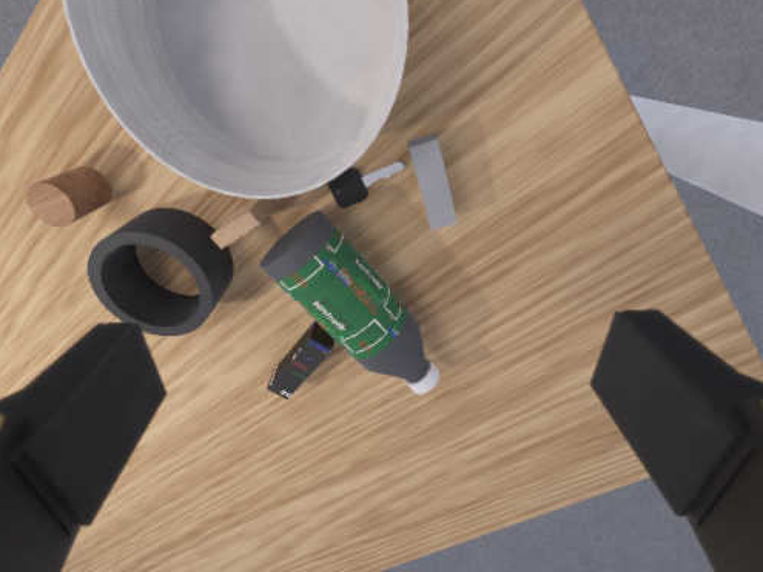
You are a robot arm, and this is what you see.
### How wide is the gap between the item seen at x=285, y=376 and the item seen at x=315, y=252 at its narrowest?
1.9 centimeters

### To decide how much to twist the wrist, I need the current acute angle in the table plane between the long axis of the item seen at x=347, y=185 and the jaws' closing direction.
22°

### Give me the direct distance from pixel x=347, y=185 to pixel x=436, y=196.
6.9 centimeters

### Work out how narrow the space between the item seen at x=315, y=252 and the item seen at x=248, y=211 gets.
2.4 centimeters

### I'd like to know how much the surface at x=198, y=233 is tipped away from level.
90°

